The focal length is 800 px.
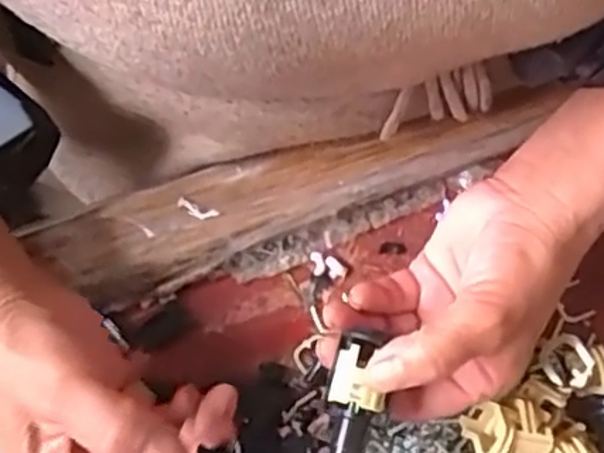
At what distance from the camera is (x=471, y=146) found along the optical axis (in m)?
0.386

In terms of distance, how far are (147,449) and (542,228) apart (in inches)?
6.35

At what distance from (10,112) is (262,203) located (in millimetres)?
115

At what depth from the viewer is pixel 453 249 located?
331 mm

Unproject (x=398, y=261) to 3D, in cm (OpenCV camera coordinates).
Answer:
(4.7, 1.7, 38.7)

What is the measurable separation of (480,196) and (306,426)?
0.129 metres

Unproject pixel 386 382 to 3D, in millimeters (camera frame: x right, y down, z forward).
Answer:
(31, 57, 291)

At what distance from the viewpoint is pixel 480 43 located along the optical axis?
0.914 ft

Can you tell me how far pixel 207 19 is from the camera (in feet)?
0.819

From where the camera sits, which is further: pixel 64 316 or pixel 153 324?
pixel 153 324

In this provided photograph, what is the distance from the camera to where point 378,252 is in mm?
389

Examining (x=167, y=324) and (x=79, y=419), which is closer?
(x=79, y=419)

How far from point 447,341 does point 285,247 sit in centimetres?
12.4

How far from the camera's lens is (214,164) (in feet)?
1.267

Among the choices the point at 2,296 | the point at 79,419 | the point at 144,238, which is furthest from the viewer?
the point at 144,238

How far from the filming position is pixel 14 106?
13.37 inches

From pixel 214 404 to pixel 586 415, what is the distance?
165 millimetres

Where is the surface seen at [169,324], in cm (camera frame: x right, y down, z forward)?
(-6.0, 4.5, 38.2)

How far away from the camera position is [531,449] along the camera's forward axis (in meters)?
0.330

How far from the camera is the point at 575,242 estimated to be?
302 mm

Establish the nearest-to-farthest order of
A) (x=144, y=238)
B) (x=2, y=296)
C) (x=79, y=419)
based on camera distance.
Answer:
(x=79, y=419)
(x=2, y=296)
(x=144, y=238)

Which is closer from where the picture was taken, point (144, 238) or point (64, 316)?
point (64, 316)
